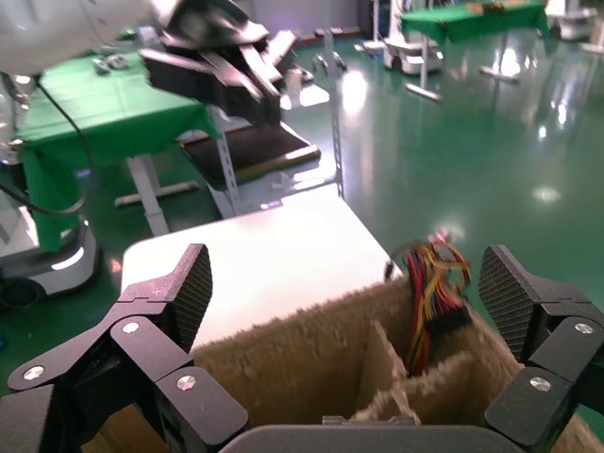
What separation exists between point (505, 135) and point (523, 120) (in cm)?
35.7

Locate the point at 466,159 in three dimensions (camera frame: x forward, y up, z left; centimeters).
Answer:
(291.7, 47.9, -118.7)

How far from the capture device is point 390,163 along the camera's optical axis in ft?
9.779

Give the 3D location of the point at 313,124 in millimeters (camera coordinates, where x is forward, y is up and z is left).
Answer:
(3608, 896, -106)

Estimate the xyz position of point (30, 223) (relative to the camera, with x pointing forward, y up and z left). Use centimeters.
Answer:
(191.8, 1.5, 124.0)

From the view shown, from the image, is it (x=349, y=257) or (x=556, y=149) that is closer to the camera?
(x=349, y=257)

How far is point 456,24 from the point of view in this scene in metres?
3.448

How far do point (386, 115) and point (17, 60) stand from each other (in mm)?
3503

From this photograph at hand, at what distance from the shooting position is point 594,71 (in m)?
4.236

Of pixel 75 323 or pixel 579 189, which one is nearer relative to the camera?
pixel 75 323

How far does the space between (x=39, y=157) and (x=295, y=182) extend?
0.989 m

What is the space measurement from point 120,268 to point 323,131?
2.012m

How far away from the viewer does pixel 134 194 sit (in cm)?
272.5

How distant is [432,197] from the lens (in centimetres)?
255.8

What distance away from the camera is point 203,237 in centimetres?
109.1

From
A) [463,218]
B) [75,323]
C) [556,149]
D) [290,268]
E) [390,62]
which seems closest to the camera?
[290,268]

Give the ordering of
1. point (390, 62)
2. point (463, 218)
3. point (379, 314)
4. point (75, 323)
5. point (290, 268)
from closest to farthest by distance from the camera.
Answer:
1. point (379, 314)
2. point (290, 268)
3. point (75, 323)
4. point (463, 218)
5. point (390, 62)

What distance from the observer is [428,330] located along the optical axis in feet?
1.484

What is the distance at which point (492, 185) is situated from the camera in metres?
2.596

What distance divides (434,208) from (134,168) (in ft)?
5.549

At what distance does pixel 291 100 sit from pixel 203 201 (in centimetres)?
112.4

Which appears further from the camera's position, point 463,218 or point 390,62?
point 390,62

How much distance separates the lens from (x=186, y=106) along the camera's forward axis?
1.370m
